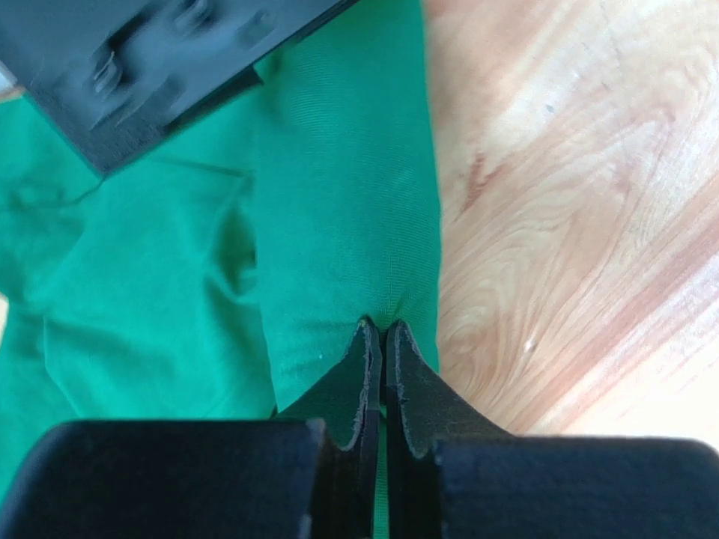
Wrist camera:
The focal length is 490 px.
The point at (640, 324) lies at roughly 17.0 cm from the camera.
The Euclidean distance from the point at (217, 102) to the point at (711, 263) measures 17.0 cm.
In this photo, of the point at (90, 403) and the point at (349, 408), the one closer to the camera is the point at (349, 408).
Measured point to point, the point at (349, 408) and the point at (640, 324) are 13.6 cm apart.
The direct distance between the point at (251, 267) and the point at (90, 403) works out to 10.6 cm.
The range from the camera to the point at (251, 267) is 21.5 cm.
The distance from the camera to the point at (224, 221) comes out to 21.8 cm.
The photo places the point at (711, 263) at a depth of 16.2 cm.
